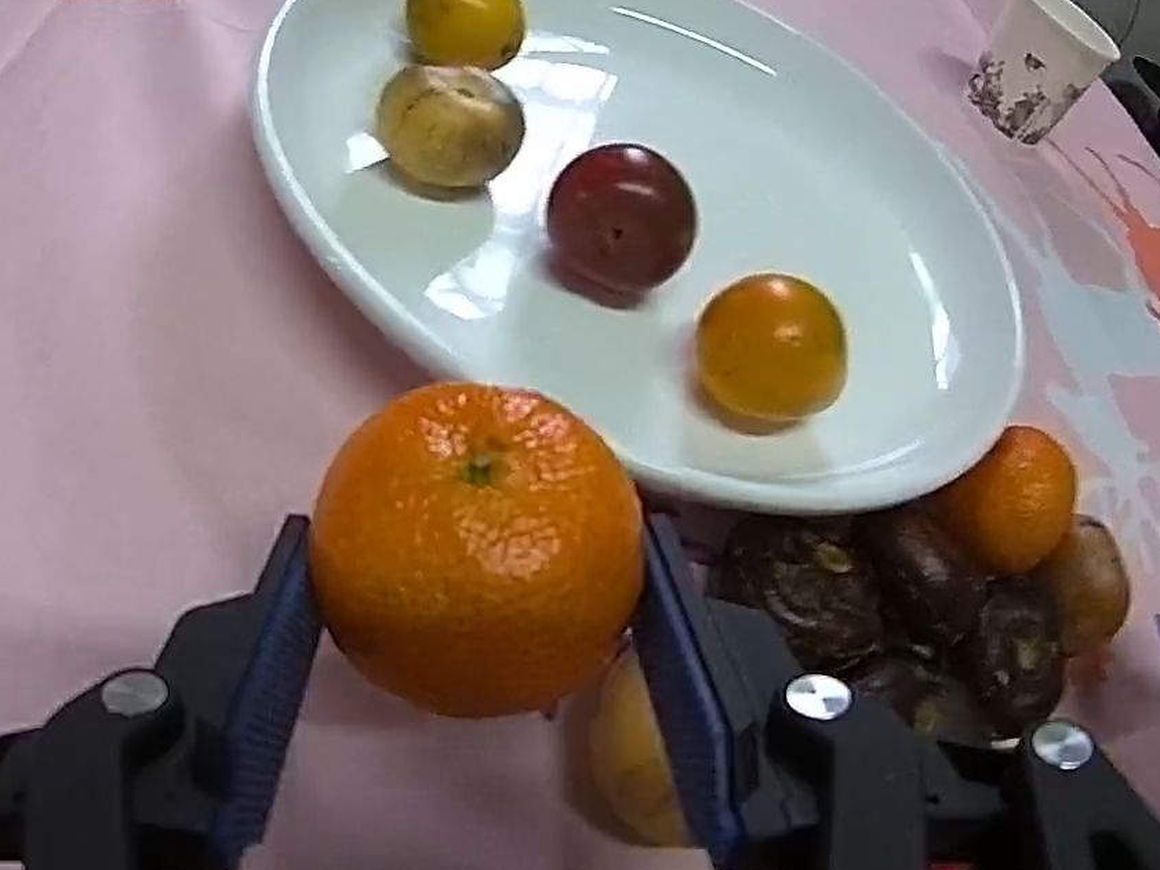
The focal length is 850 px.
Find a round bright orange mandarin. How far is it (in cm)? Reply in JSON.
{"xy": [476, 528], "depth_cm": 9.7}
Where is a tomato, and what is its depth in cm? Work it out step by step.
Pixel: (622, 211)
Opposite edges: (548, 198), (695, 235)
Span in the image = √((695 - 548)² + (235 - 198)²) = 152 px
Actual span ≈ 4.1 cm
Depth = focal length · actual span / span in the image = 850 · 4.1 / 152 = 22.9 cm
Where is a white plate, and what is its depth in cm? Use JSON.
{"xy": [814, 179], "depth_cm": 30.5}
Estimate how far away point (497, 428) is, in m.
0.11
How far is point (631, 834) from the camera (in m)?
0.15
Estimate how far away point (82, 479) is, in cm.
16.5
